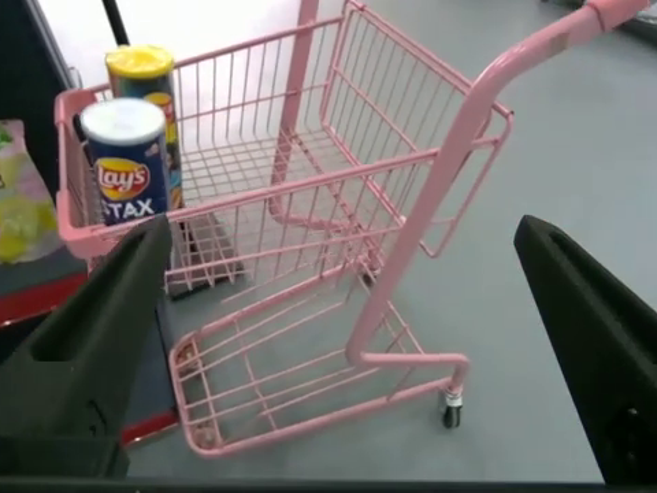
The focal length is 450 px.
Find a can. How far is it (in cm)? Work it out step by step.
Location: (123, 122)
Opposite edges: (92, 166), (162, 150)
Apparent span = sqrt((162 - 92)^2 + (166 - 150)^2) = 72 px
Actual span: about 6.0 cm
Distance = focal length * actual span / apparent span = 450 * 6.0 / 72 = 37.5 cm
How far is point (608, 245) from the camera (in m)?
1.433
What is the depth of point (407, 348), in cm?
115.4
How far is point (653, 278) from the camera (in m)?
1.353
